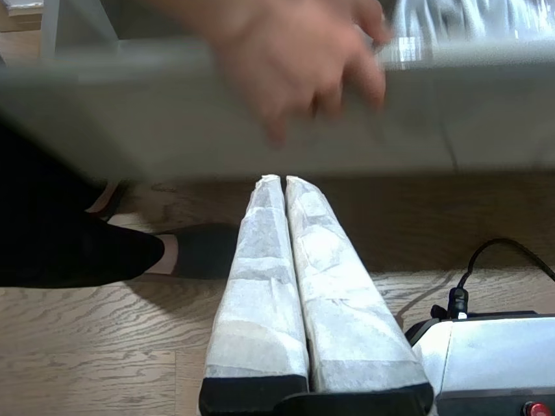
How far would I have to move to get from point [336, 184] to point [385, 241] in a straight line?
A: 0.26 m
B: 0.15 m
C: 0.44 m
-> B
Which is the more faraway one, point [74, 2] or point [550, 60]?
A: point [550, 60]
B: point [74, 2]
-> B
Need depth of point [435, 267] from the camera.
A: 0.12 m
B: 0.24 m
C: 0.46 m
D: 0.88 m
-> D
